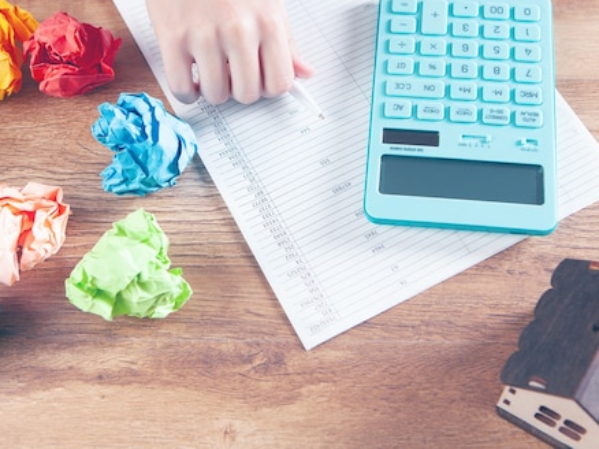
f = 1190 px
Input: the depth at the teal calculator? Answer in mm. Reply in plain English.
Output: Roughly 718 millimetres.
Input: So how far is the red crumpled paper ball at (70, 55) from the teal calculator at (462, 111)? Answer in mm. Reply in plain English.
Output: Roughly 244 millimetres.
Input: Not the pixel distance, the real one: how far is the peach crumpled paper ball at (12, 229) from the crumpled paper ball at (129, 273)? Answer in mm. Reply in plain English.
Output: Somewhere around 80 millimetres.
